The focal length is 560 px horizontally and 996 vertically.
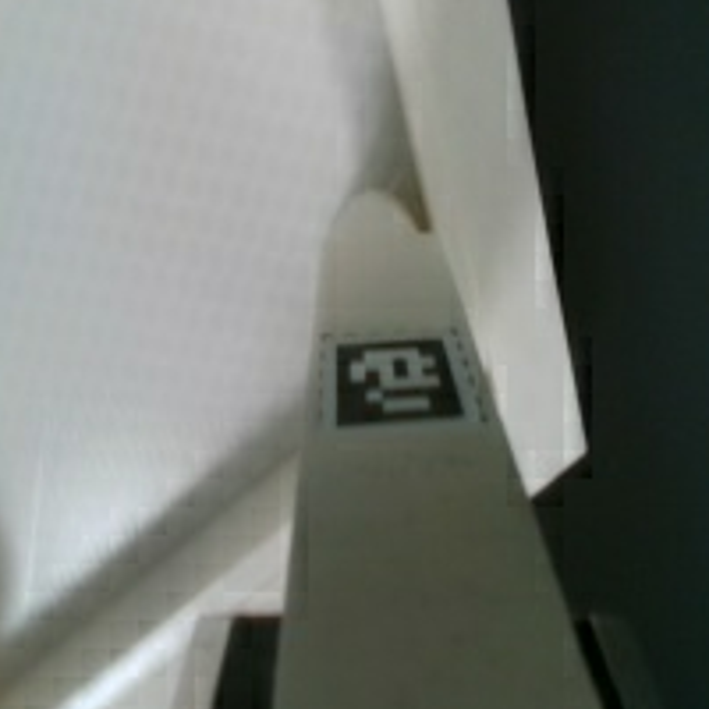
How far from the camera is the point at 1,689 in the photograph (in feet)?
0.647

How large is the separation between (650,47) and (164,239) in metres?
0.149

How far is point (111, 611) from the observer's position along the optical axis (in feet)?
0.622

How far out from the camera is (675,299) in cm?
18.2

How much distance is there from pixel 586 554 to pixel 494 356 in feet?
0.246

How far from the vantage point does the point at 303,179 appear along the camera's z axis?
6.66 inches

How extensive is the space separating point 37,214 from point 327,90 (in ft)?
0.288

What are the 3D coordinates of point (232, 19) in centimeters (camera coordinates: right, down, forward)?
(-3.4, -5.3, 15.9)

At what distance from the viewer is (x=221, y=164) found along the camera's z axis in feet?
0.549

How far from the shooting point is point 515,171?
144mm

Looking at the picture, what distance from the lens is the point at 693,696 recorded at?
0.702ft

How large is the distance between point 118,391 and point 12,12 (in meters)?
0.067

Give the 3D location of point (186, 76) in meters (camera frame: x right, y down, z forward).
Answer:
(-0.048, -0.045, 0.162)

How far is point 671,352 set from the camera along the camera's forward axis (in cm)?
18.6

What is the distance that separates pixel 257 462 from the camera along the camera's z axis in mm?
187

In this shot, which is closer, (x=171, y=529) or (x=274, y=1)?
(x=274, y=1)

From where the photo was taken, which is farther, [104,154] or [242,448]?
[242,448]

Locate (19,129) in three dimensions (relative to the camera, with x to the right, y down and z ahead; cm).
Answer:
(-9.5, -3.6, 16.3)

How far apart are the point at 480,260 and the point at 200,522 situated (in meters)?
0.106

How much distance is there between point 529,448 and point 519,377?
0.043ft
